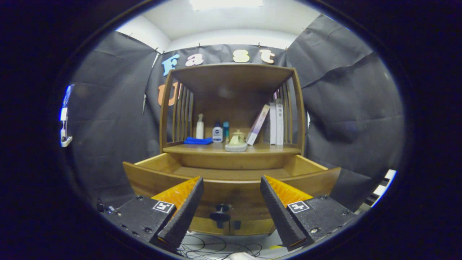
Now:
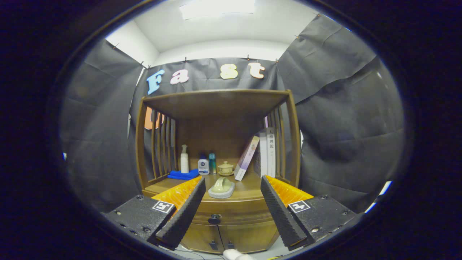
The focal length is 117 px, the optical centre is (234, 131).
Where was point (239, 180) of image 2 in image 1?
[251, 145]
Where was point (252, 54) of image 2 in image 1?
[263, 42]
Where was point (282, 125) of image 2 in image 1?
[289, 97]
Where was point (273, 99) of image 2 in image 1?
[280, 75]
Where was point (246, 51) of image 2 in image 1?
[257, 39]
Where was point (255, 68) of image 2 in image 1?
[266, 54]
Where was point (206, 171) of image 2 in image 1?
[220, 138]
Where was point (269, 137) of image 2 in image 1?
[278, 107]
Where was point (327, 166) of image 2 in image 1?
[331, 146]
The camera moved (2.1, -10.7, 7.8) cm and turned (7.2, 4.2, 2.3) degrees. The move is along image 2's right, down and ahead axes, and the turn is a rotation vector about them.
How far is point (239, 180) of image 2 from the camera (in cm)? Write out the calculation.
Same point in image 1: (251, 145)
Lens distortion: too large to triangulate
Estimated depth ≈ 46.6 cm
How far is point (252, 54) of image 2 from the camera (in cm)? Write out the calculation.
Same point in image 1: (263, 42)
Lens distortion: too large to triangulate
Estimated depth ≈ 130.6 cm
